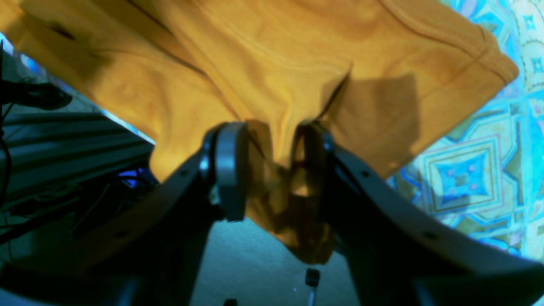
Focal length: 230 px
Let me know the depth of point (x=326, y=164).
92 millimetres
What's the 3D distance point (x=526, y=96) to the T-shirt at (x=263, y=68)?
170 millimetres
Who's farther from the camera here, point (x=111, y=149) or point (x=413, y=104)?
Point (x=111, y=149)
